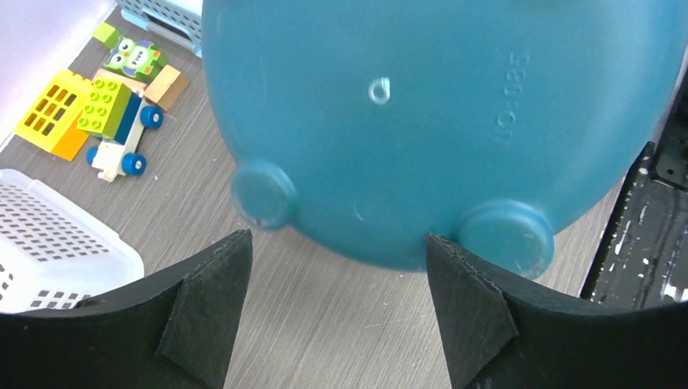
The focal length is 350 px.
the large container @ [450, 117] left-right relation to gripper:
Right.
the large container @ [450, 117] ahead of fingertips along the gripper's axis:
1.2 inches.
